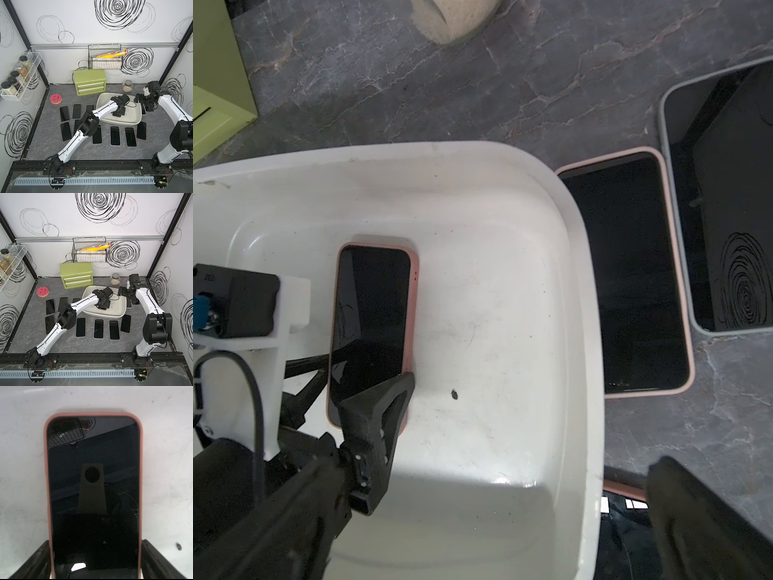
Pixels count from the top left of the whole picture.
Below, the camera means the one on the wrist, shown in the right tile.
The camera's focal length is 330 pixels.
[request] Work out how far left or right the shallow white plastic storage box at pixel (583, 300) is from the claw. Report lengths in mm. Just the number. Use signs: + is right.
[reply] 43
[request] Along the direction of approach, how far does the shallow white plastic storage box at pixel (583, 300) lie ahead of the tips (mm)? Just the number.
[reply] 77
